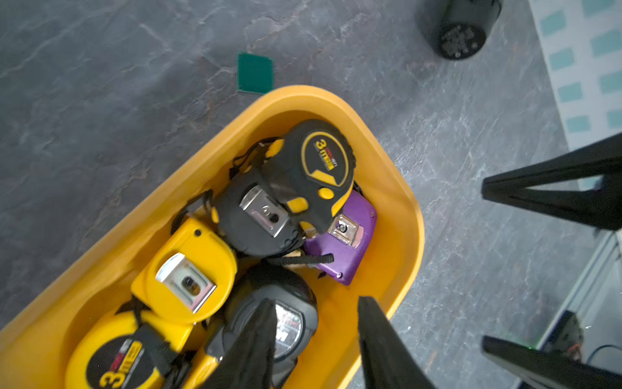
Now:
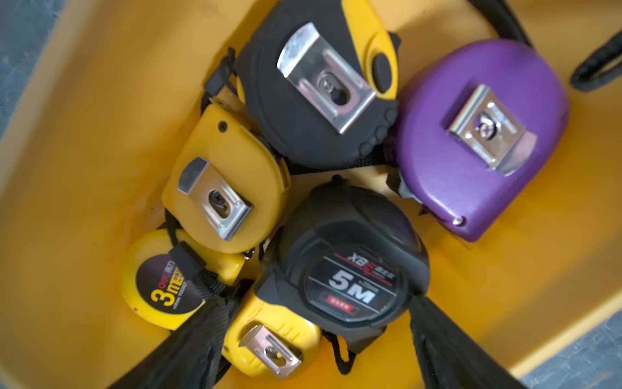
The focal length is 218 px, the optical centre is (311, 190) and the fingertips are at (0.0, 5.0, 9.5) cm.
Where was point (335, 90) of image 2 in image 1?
[270, 215]
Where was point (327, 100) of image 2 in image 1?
[266, 220]
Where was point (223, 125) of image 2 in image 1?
[198, 232]
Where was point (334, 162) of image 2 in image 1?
[271, 252]
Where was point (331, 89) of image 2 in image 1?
[268, 214]
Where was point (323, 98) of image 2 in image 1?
[264, 219]
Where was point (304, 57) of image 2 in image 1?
[254, 200]
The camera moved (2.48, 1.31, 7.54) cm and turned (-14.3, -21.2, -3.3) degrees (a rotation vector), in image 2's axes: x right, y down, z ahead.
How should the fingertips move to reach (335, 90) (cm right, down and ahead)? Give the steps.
Match in image 1: (270, 215)
Lens distortion: small, but non-square pixels can throw off triangulation
Depth by eye ≈ 8.2 cm
Right of the camera ≈ 0.9 cm
Down from the camera ≈ -3.5 cm
From the fingertips = (right, down, depth) - fingertips = (0.9, -3.5, 8.2) - (0.0, 5.0, 9.5) = (0.9, -8.5, -1.3) cm
Between the fingers? no
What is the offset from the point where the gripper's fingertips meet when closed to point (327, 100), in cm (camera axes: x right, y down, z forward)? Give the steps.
Match in image 1: (266, 220)
Lens distortion: small, but non-square pixels can throw off triangulation
Depth by eye ≈ 8.2 cm
Right of the camera ≈ 0.6 cm
Down from the camera ≈ -3.2 cm
From the fingertips = (right, down, depth) - fingertips = (0.6, -3.2, 8.2) - (0.0, 5.0, 9.5) = (0.6, -8.2, -1.3) cm
Between the fingers? no
